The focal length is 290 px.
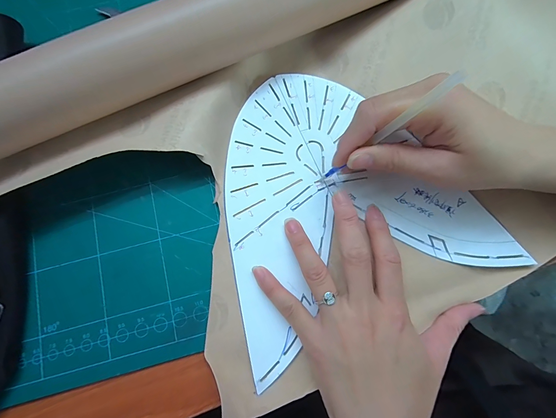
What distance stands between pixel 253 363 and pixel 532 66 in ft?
1.085

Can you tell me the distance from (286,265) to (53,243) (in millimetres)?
193

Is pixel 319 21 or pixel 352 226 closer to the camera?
pixel 352 226

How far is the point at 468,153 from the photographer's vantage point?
0.174m

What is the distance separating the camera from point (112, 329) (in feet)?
0.726

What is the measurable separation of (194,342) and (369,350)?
12.7 cm

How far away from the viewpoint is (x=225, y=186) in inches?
9.58

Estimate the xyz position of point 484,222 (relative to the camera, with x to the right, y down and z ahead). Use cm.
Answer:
(16.5, 1.1, 22.9)

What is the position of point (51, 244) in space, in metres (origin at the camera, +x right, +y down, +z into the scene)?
(-0.187, 0.029, 0.238)

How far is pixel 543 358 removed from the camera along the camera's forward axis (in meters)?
0.871

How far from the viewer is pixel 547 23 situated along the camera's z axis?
0.797 ft

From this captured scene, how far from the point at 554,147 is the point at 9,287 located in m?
0.400

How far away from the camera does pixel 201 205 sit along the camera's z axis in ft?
0.799

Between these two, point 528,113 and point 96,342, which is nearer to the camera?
point 96,342

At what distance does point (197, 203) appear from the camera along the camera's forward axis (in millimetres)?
244

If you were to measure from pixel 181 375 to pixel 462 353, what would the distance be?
1.038ft

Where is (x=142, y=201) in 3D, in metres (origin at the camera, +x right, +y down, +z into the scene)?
(-0.115, -0.006, 0.245)

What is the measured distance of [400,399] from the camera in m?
0.182

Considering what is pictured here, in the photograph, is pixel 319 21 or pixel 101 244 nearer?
pixel 101 244

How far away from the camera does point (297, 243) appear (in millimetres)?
222

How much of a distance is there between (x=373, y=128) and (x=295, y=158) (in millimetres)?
80
